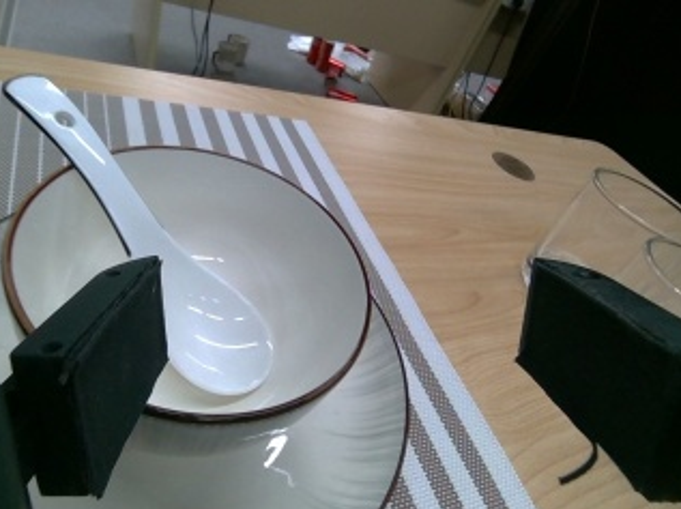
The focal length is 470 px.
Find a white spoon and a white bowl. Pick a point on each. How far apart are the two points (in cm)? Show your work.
White spoon: at (218, 344), depth: about 18.2 cm
White bowl: at (250, 226), depth: about 19.6 cm
Gap in the image plane: about 4.8 cm
Depth gap = 19.6 - 18.2 = 1.4 cm
Distance = sqrt(gap in the image plane^2 + depth gap^2) = sqrt(4.8^2 + 1.4^2) = 5.0 cm
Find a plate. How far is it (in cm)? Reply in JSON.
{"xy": [308, 460], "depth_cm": 18.8}
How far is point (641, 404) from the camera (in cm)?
6.9
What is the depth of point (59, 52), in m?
1.628
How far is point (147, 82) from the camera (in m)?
0.364
